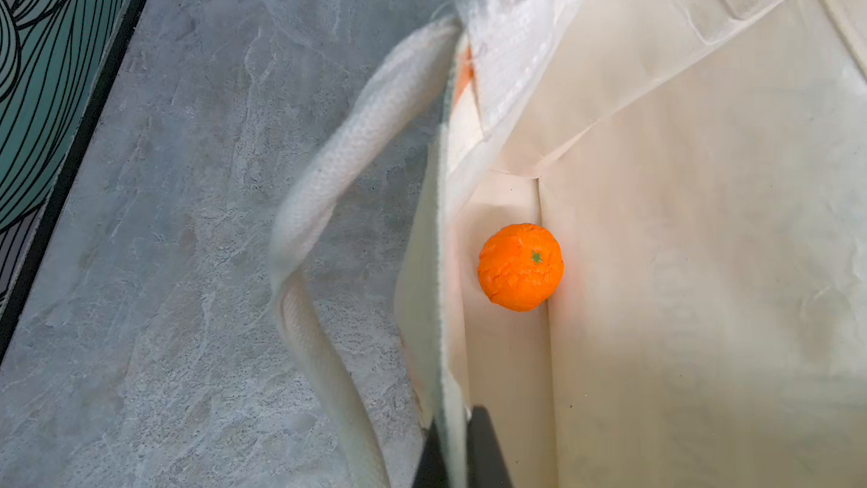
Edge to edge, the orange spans 7 cm.
